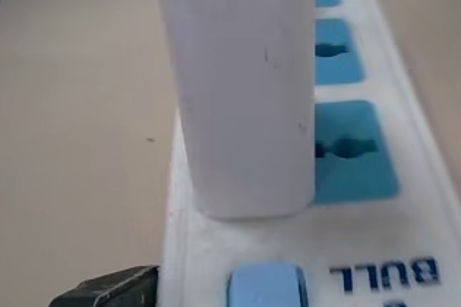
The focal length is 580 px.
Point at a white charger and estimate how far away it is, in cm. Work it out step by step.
Location: (237, 70)
Edge pixels: (170, 54), (313, 47)
Size in the image = sqrt((313 - 170)^2 + (54 - 47)^2) = 143 px
Real size: about 2.3 cm
Depth = focal length * real size / size in the image = 580 * 2.3 / 143 = 9.3 cm
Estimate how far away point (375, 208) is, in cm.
11.0
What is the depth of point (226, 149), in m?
0.099
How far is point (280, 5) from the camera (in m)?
0.086
